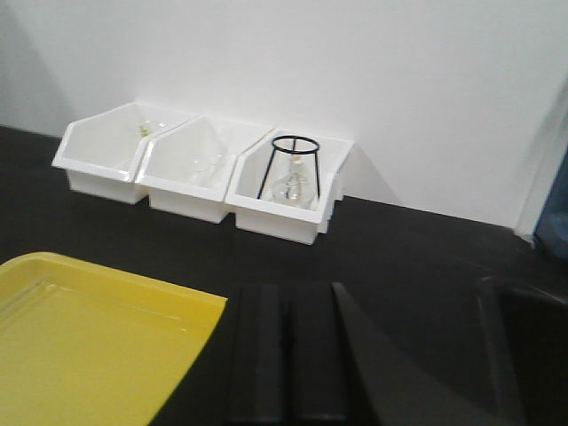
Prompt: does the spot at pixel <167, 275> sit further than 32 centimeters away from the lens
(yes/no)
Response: yes

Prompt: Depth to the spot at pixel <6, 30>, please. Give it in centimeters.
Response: Its depth is about 94.8 centimeters.

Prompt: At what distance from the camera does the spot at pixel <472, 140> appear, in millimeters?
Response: Its depth is about 751 millimeters.

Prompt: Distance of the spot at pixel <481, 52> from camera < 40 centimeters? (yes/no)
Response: no

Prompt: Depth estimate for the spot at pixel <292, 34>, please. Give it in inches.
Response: 30.4 inches.

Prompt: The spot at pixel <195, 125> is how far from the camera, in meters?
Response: I'd estimate 0.844 meters.

